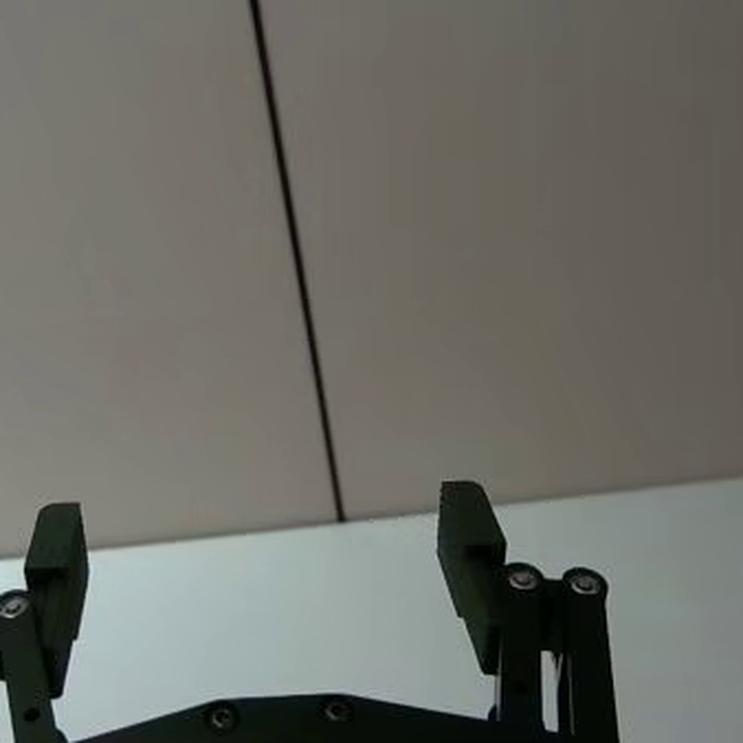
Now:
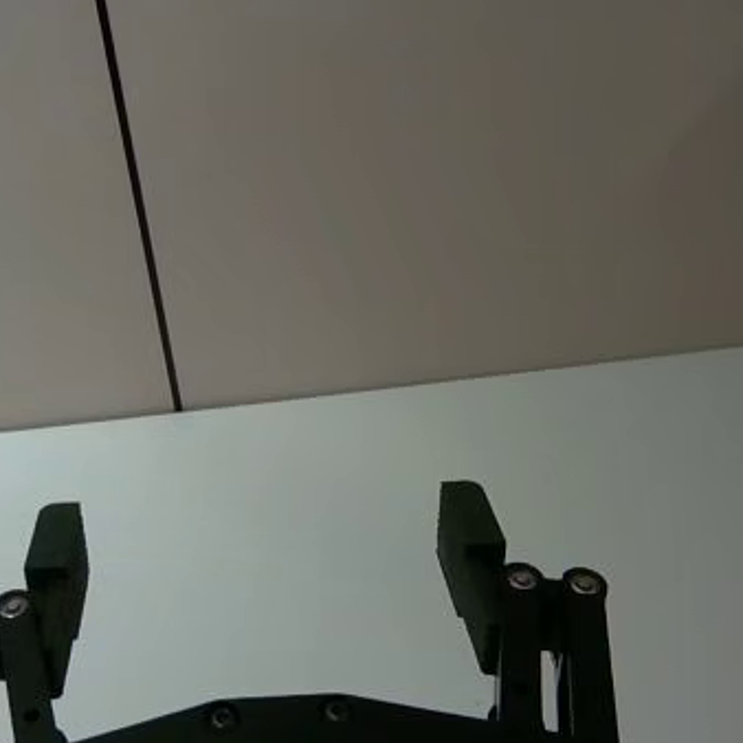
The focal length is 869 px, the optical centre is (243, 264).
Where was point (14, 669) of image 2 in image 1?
on the gripper
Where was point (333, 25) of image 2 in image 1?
[582, 169]
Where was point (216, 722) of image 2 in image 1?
on the gripper
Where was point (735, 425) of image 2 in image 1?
out of view
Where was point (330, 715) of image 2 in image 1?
on the gripper
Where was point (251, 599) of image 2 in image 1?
out of view
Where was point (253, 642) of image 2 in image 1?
out of view
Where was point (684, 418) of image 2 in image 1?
out of view
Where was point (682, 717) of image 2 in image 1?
out of view
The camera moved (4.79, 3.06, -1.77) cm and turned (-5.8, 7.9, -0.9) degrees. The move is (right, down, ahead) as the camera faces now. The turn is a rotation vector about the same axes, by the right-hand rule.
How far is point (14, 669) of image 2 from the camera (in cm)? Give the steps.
In image 1: it moves with the camera, so can't triangulate
Estimated depth ~ 14.0 cm
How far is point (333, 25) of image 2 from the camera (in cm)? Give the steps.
In image 1: (582, 169)
Lens distortion: small
With the camera's turn undone = (582, 169) rotated by (5.8, -7.9, 0.9) degrees = (456, 89)
Parallax in x = 456 - 333 = 123 px
Pixels from centre = 456 - 243 = 213 px
Depth = (focal length * move right - pixels from centre * move ahead) / parallax = (869 * 4.79 - 213 * (-1.77)) / 123 = (4162.51 - (-377.01)) / 123 = 4539.52 / 123 = 36.9 cm
